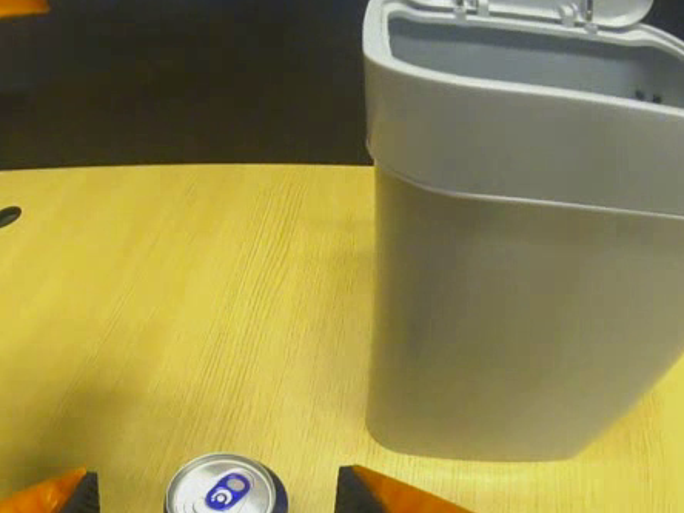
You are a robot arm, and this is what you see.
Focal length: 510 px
Input: depth of the spot at x=250, y=39
Measure in centimetres.
Output: Approximately 45.9 cm.
Input: What's the length of the vector from the spot at x=604, y=211 to the spot at x=274, y=73, in centimetres?
Output: Close to 41.6 cm.
Input: Distance of the spot at x=604, y=211 from the lens, in centimetres?
Output: Around 16.5 cm.
Input: Give me the range from the camera to the spot at x=498, y=36. Measure in centimetres.
Output: The depth is 27.3 cm.
